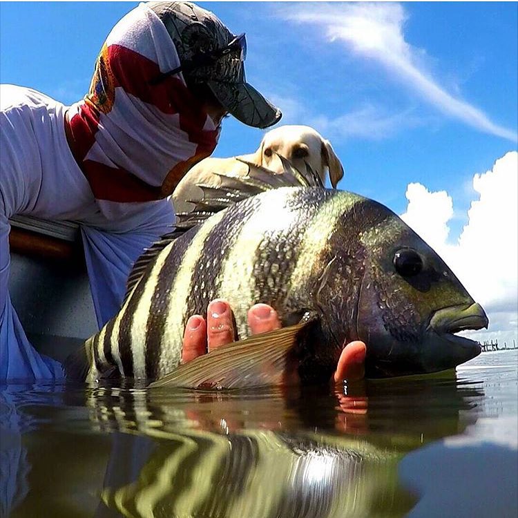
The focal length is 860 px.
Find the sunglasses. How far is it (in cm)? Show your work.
Pixel: (207, 58)
Edge pixels: (149, 81), (246, 43)
Size in pixels = √((246 - 149)² + (81 - 43)²) = 104 px
True size ≈ 16.0 cm
Distance = focal length × true size / size in pixels = 860 × 16.0 / 104 = 132.3 cm
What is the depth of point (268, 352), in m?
0.877
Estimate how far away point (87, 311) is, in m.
1.619
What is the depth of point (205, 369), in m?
0.868
